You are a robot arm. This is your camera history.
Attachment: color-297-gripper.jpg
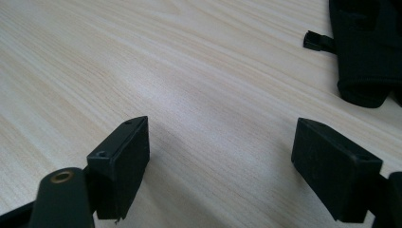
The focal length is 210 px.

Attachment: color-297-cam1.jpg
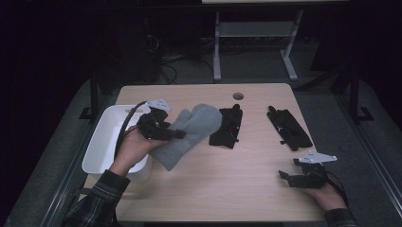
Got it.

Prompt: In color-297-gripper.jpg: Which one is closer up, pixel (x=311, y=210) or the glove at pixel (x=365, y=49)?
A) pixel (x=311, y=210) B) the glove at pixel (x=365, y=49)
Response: A) pixel (x=311, y=210)

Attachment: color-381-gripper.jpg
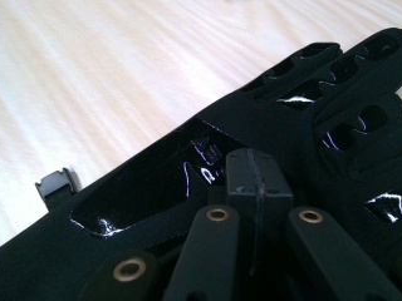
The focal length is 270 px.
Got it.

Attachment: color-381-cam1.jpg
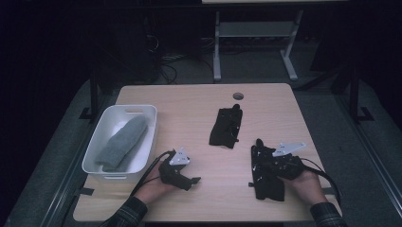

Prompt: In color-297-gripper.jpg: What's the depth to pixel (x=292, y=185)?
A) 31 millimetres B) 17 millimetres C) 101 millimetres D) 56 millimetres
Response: C) 101 millimetres

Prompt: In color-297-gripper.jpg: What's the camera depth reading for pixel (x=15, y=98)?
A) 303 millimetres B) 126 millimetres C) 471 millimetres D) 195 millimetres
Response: B) 126 millimetres

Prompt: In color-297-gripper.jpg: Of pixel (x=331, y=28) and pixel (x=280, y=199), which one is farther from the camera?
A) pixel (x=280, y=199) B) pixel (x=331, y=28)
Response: B) pixel (x=331, y=28)

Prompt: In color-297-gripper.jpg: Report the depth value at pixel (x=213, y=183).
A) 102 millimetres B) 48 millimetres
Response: A) 102 millimetres

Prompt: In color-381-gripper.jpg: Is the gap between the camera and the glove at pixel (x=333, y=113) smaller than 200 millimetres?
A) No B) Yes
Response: B) Yes

